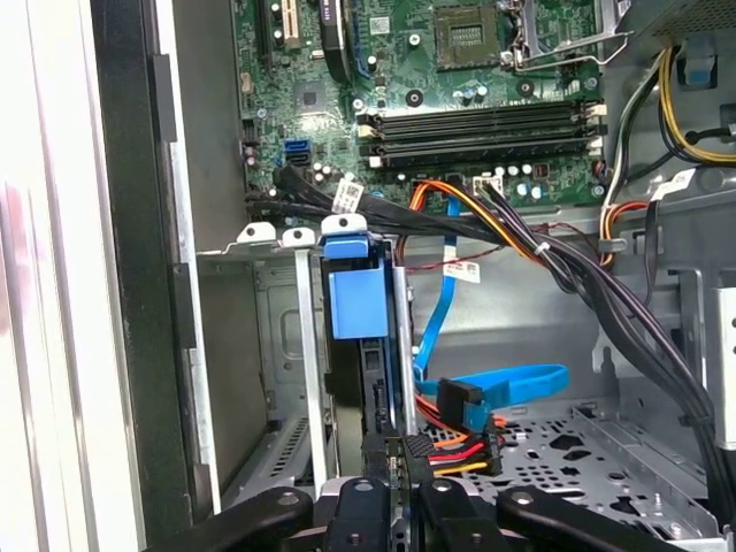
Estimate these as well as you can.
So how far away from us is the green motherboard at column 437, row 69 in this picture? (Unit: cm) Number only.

30.6

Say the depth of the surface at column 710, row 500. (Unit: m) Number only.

0.194

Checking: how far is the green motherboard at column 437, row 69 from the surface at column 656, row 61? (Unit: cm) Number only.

14.0

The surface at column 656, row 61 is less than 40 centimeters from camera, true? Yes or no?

Yes

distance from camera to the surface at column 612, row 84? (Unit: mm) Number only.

311

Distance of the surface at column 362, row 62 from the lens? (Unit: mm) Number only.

301

